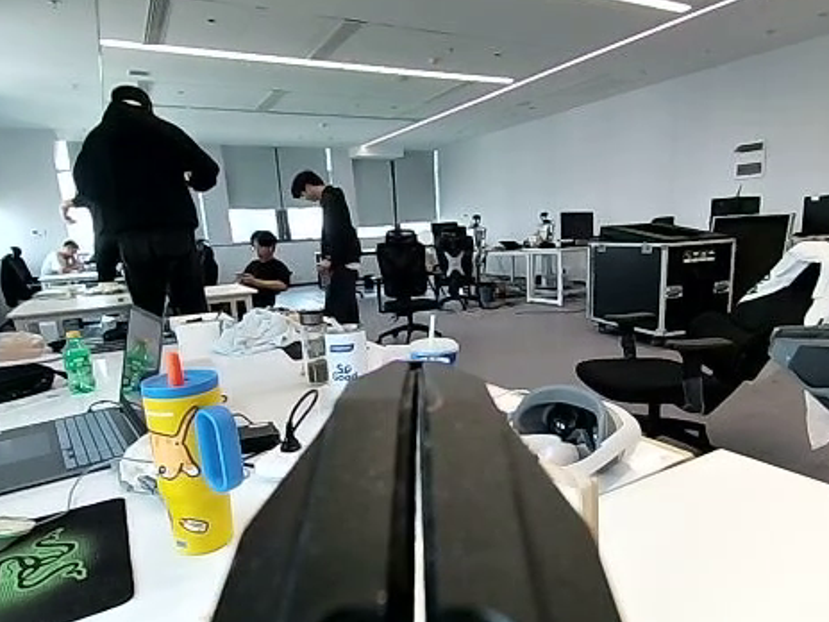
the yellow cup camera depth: 612 millimeters
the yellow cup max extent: 209 millimeters
